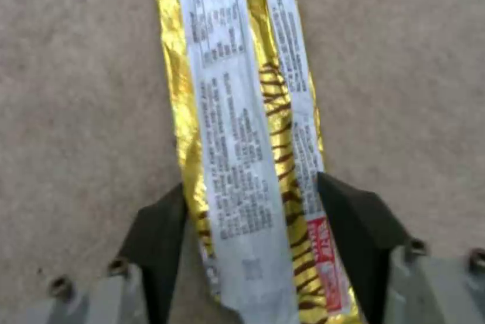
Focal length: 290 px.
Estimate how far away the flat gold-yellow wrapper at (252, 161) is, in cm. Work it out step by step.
Physical size ≈ 7.1 cm
Opposite edges: (182, 179), (323, 144)
Size in the image = sqrt((323 - 182)^2 + (179 - 144)^2) = 145 px
Distance = focal length * physical size / size in the image = 290 * 7.1 / 145 = 14.2 cm
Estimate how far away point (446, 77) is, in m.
0.157
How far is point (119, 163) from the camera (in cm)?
14.3
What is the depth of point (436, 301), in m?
0.067
